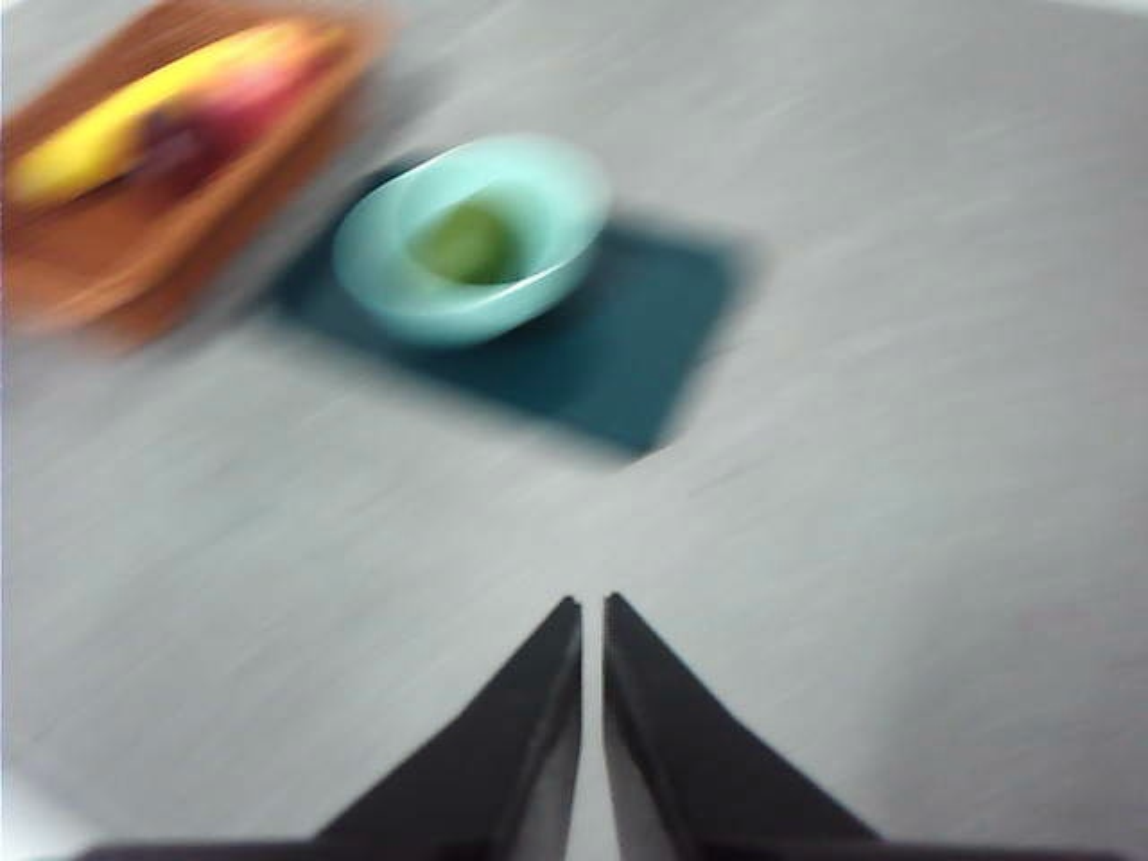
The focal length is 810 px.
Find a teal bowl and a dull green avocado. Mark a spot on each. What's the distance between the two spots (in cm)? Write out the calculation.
Teal bowl: pixel (560, 210), depth ~ 45.0 cm
Dull green avocado: pixel (469, 246), depth ~ 42.8 cm
Gap across the image ~ 5.4 cm
Depth gap = 45.0 - 42.8 = 2.2 cm
Distance = sqrt(gap across the image**2 + depth gap**2) = sqrt(5.4**2 + 2.2**2) = 5.8 cm
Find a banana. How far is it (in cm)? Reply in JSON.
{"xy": [94, 151], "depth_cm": 51.4}
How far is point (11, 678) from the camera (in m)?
0.365
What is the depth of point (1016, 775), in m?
0.320
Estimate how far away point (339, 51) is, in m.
0.556
